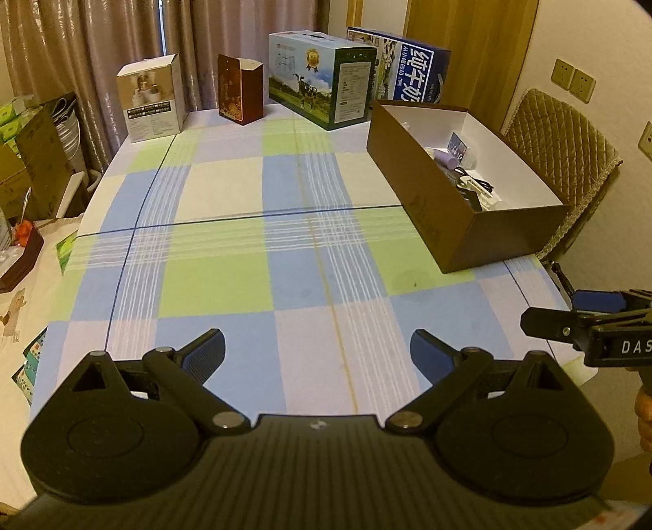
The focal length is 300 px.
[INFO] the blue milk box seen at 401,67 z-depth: 62 cm.
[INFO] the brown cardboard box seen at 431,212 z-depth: 42 cm.
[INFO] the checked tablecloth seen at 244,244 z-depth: 43 cm.
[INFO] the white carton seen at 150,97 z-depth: 53 cm.
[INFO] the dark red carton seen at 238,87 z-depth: 59 cm.
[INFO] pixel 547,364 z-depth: 7 cm.
